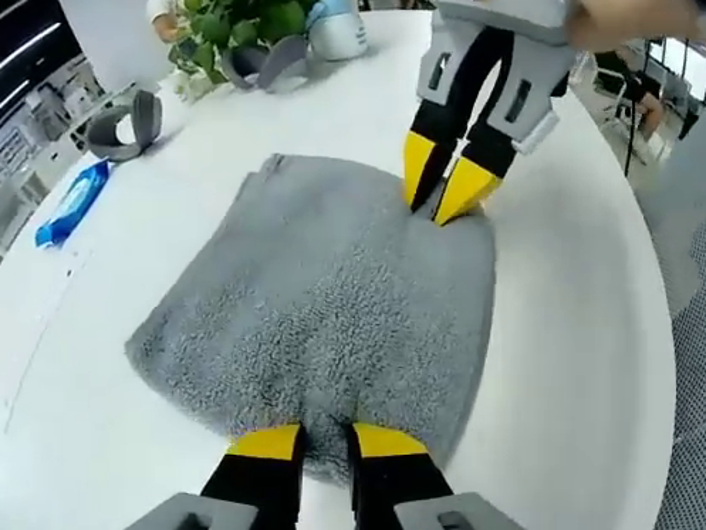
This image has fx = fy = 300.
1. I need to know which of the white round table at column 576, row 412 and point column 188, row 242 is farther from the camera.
point column 188, row 242
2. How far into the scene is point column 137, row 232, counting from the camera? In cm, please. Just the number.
25.5
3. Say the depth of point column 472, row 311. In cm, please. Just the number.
14.2
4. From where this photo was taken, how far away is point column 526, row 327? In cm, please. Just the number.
14.8
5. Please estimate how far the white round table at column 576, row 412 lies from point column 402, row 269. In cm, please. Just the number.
12.7
